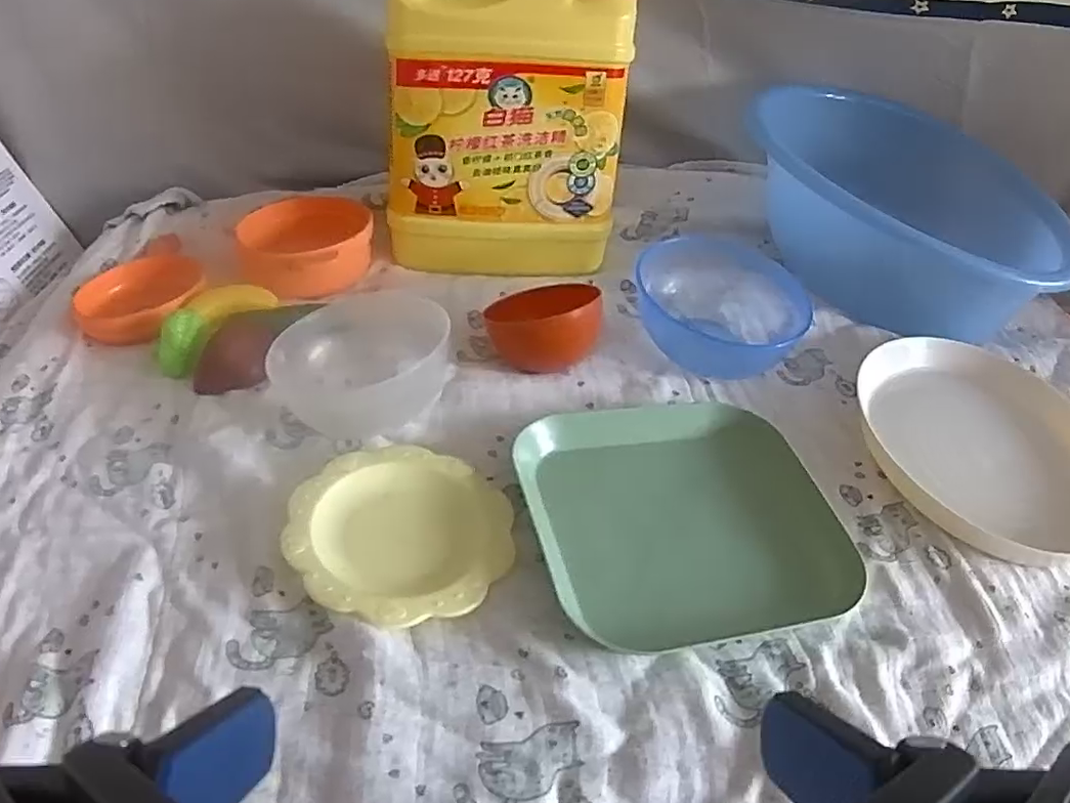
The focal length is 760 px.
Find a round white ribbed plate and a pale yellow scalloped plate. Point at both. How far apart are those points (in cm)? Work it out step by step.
Round white ribbed plate: at (976, 438), depth ≈ 40.1 cm
Pale yellow scalloped plate: at (395, 535), depth ≈ 32.4 cm
Gap in the image plane ≈ 33.6 cm
Depth gap = 40.1 − 32.4 = 7.7 cm
Straight-line distance = √(gap in the image plane² + depth gap²) = √(33.6² + 7.7²) = 34.5 cm
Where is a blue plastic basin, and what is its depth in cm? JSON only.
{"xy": [913, 266], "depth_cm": 41.1}
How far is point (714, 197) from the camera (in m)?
0.55
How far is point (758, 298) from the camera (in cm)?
48.1
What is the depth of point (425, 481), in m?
0.34
